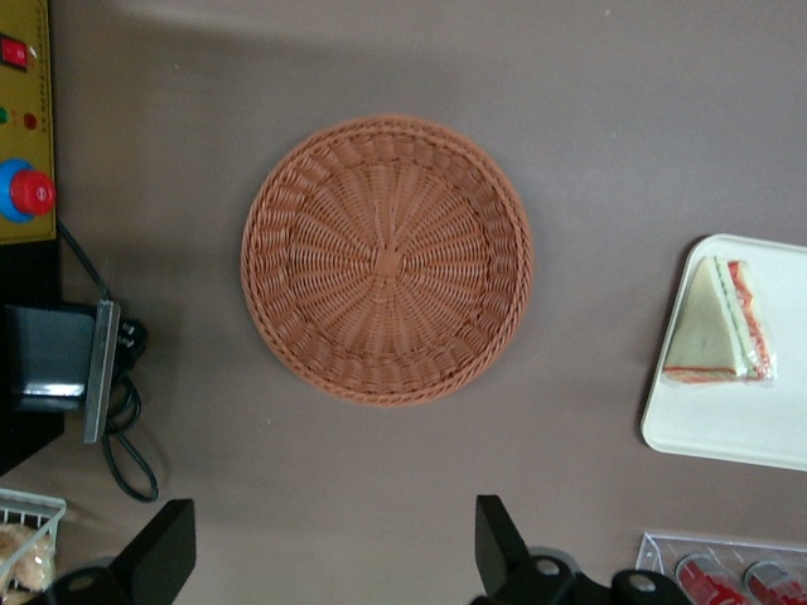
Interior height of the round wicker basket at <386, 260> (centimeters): 4
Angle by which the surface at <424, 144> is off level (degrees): 56
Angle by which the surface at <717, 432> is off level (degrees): 0
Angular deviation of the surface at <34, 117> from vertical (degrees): 1
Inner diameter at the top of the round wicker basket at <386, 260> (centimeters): 28
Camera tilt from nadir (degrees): 12
